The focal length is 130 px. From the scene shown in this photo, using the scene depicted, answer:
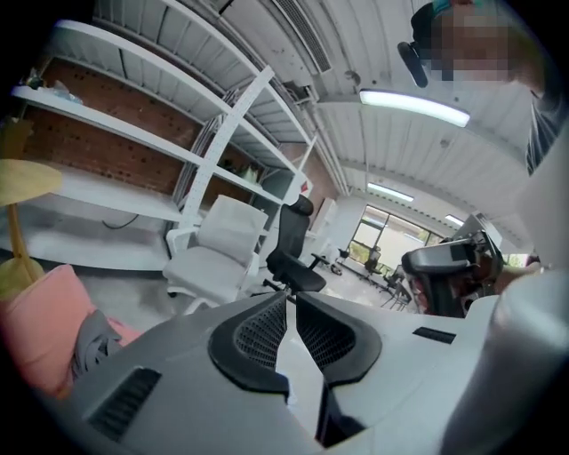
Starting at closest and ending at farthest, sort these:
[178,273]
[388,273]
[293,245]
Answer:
[178,273]
[293,245]
[388,273]

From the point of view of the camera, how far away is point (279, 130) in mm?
1601

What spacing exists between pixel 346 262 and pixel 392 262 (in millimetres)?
1744

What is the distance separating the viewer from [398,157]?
2.166m

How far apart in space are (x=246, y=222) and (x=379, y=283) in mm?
4781

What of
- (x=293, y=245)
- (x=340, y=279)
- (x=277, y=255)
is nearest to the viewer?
(x=277, y=255)

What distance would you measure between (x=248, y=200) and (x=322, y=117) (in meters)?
2.203

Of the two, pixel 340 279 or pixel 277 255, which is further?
pixel 340 279

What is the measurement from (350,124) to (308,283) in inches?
111.15

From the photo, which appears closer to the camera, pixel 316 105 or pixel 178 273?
pixel 178 273

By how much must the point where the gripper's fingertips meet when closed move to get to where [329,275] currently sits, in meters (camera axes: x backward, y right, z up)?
(-3.330, 1.109, -1.232)

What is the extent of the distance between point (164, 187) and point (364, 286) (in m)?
4.758

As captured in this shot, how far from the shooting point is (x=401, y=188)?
10.250 feet

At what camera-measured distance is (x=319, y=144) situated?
2.587m

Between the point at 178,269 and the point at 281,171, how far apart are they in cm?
168.4

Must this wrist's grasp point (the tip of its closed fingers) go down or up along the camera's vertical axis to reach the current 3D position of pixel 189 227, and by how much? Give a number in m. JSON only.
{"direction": "up", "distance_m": 0.056}

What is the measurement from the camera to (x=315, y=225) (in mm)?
4380

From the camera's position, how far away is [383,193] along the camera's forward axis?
4.110 meters

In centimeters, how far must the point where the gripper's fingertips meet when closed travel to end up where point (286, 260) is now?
99.2

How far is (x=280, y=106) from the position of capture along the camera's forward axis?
106.6 cm

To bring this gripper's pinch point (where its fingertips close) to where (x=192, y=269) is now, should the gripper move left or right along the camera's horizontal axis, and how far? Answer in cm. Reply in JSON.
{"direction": "left", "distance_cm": 59.8}

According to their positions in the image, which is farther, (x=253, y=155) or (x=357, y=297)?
(x=357, y=297)

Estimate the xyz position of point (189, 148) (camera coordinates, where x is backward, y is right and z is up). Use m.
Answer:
(-1.157, -1.064, 0.856)

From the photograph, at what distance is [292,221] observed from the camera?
57.03 inches

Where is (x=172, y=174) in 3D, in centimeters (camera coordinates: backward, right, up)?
(-113.4, -122.7, 56.5)

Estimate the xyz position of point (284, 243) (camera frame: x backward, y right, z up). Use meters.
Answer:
(-1.387, -0.030, -0.172)

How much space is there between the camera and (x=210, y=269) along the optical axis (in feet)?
2.654
